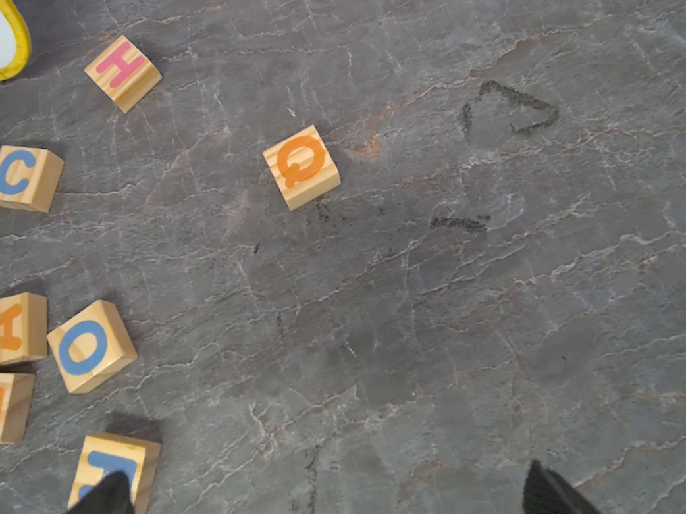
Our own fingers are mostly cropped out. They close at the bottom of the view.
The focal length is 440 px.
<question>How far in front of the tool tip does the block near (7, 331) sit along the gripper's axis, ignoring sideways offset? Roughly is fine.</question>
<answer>11 centimetres</answer>
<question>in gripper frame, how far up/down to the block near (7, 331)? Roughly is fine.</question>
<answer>4 centimetres down</answer>
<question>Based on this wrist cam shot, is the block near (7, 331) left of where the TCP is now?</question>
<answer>yes</answer>
